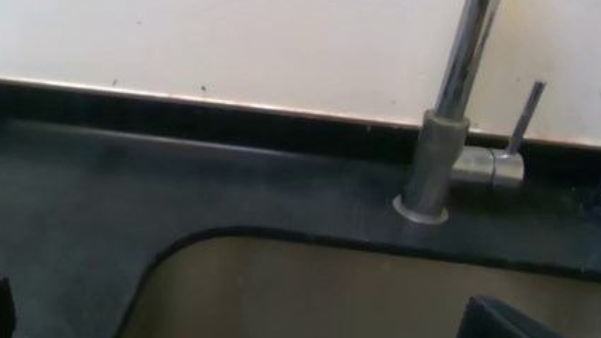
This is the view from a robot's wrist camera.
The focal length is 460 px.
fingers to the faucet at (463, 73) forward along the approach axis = 0.275 metres
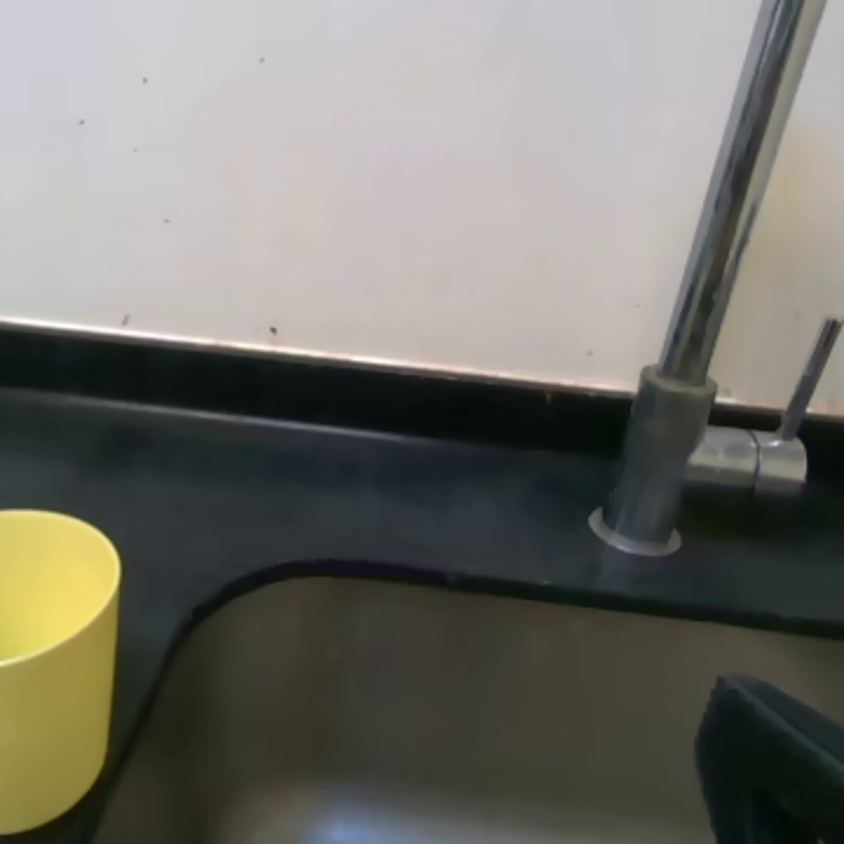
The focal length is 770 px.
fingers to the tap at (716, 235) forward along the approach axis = 0.279 metres
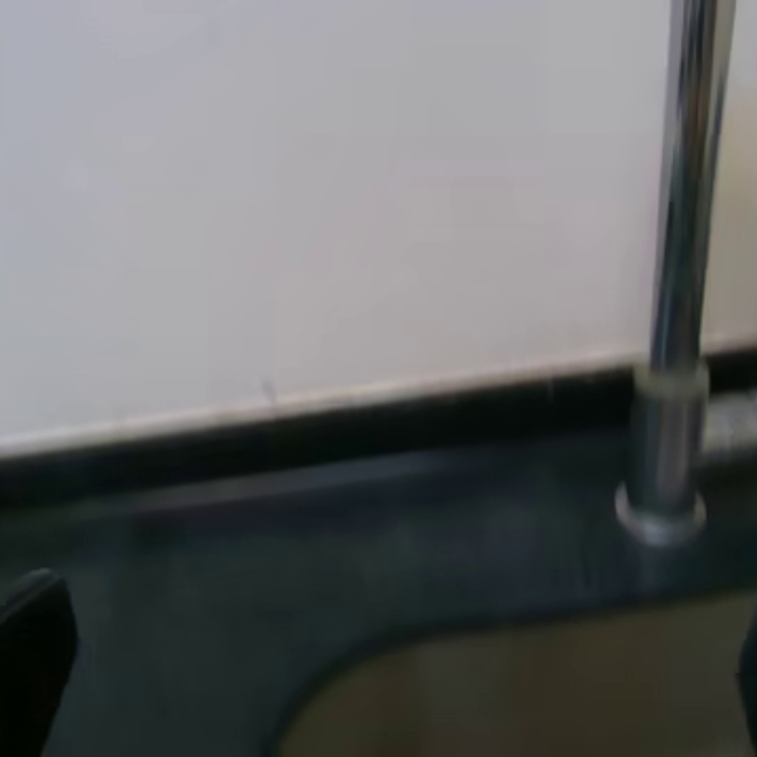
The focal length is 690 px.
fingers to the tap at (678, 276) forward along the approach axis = 0.231 metres
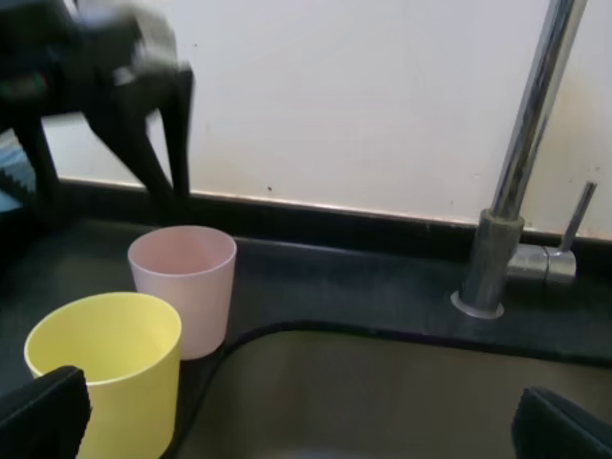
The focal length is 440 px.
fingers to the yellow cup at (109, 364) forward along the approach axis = 0.137 metres
